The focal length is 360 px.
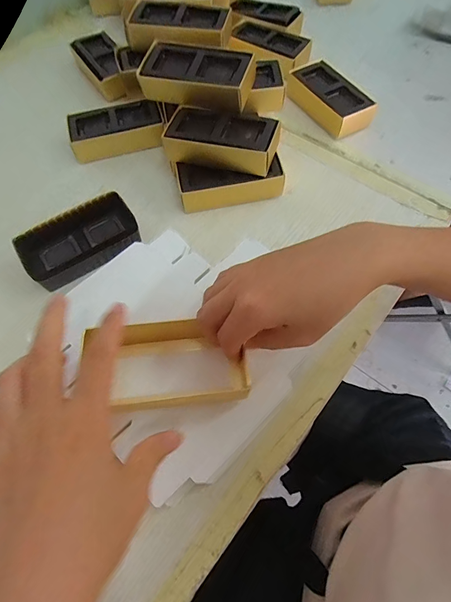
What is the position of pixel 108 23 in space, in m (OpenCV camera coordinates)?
(-0.201, -0.475, 0.612)

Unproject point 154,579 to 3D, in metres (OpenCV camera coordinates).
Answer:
(-0.051, 0.200, 0.257)

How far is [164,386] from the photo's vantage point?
10.79 inches

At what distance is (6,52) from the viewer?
56.3cm

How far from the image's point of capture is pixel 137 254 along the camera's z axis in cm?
33.2

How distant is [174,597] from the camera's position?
0.823ft

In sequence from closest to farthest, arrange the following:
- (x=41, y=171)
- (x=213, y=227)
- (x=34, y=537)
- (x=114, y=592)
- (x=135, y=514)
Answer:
(x=34, y=537) → (x=135, y=514) → (x=114, y=592) → (x=213, y=227) → (x=41, y=171)

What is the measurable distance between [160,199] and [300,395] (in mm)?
274

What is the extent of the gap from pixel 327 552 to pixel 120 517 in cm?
27.9

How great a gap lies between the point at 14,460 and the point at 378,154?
47.1cm

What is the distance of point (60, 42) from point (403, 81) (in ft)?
1.738

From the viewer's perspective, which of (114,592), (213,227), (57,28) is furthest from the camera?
(57,28)

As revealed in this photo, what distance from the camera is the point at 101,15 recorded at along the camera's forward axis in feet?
1.997

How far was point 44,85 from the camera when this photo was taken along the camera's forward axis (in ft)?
1.716

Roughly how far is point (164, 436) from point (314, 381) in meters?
0.150

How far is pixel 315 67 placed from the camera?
18.73 inches

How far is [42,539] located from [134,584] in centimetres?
15.5

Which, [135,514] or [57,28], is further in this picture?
[57,28]

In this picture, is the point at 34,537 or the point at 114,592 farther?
the point at 114,592

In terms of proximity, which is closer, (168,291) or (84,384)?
(84,384)

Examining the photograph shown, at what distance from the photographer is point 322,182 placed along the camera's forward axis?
42.4cm

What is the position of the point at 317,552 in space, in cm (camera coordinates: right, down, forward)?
(9.1, 24.9, 35.5)

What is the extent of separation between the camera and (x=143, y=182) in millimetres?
437
